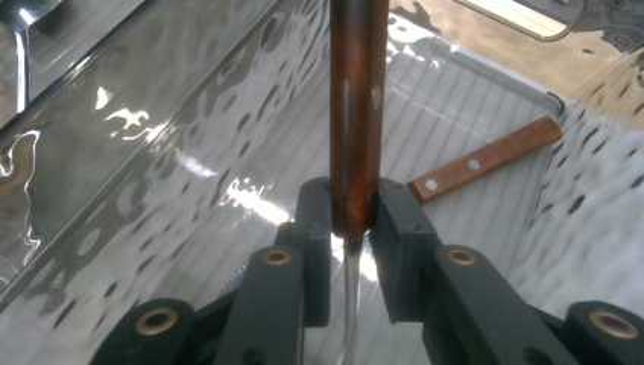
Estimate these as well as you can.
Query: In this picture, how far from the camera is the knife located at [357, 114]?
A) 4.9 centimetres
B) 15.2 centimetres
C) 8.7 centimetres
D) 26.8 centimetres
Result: C)
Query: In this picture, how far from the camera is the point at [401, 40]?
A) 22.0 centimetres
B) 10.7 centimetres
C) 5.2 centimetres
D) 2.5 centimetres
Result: A)
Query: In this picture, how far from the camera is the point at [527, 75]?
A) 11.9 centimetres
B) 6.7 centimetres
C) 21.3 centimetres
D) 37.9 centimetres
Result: C)
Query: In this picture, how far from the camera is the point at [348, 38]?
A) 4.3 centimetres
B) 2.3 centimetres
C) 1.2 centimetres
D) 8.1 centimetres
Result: D)
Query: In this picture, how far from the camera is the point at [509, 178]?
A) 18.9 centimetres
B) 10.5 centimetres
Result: A)
